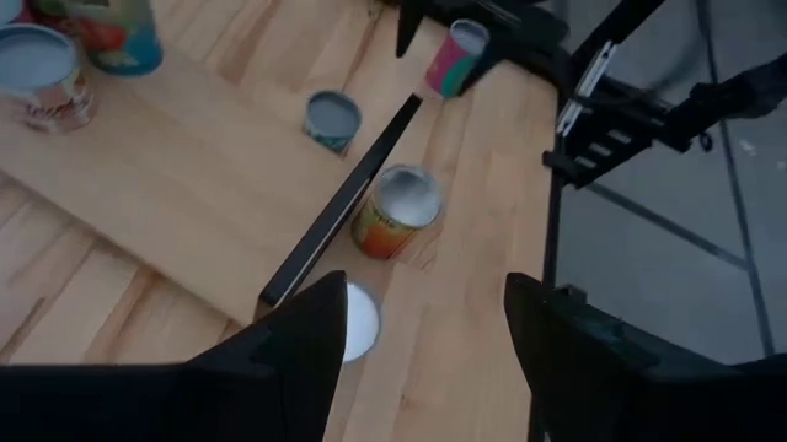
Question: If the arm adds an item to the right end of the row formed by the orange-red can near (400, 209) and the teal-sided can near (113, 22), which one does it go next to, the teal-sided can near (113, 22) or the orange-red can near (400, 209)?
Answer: The orange-red can.

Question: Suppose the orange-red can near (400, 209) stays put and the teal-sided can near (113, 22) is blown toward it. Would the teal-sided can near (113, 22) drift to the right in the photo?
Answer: Yes.

